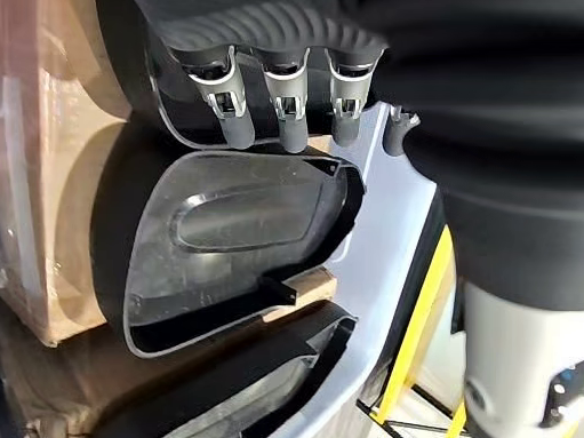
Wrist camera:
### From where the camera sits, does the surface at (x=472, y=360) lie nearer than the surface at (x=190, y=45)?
Yes.

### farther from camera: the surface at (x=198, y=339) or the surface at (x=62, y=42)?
The surface at (x=198, y=339).

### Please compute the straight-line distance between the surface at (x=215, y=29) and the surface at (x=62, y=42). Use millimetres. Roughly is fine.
Approximately 150 mm.

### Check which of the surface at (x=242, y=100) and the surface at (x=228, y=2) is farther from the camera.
The surface at (x=242, y=100).

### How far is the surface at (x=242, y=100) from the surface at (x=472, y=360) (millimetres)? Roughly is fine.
Approximately 129 mm.

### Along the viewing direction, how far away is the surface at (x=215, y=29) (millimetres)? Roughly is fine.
Approximately 87 mm.

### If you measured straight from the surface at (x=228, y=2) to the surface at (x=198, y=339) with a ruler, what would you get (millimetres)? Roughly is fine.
Approximately 254 mm.

